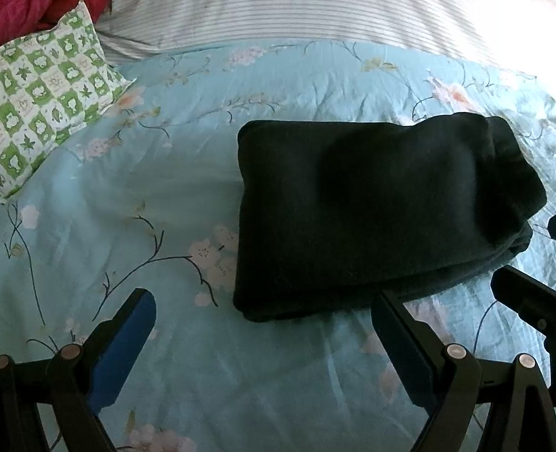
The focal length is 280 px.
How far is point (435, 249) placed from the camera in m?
0.16

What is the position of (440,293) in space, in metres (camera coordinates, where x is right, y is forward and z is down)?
(0.121, 0.183, 0.051)

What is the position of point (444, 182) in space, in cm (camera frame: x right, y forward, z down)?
(12.0, 17.8, -3.0)

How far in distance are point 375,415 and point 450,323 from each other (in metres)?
0.08

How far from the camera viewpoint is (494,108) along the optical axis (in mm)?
389

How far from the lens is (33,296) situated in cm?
18.1

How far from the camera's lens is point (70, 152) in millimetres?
319

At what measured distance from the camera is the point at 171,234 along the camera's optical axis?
9.30 inches

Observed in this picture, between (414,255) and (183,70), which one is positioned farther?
(183,70)

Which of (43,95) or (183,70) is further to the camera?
(183,70)

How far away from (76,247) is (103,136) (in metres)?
0.21

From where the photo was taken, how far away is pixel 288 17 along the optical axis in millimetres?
469

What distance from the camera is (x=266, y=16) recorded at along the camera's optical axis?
0.47 metres

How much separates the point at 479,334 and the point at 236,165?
27.4 cm

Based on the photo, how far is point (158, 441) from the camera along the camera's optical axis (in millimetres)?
122

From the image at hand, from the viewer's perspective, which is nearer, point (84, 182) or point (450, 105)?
point (84, 182)

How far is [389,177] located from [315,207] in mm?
55

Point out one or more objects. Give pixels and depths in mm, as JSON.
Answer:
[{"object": "dark pants", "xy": [375, 216], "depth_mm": 170}, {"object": "floral quilt", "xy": [130, 225], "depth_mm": 243}]
